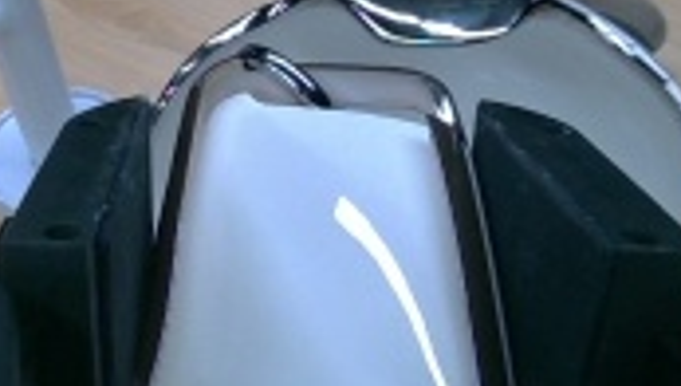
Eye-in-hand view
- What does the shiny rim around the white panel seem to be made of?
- It seems to be made of polished metal or a chrome-look material.
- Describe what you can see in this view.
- Two dark gripper jaws sit on either side of a glossy white panel with a shiny metallic rim and a bright streak of reflected light. Behind it is a larger pale, rounded object with a chrome-like edge, on a light wood-look surface. Something pale and upright is partly visible at the upper left.
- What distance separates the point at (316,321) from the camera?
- 9.3 cm.
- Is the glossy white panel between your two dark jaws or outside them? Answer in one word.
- Between
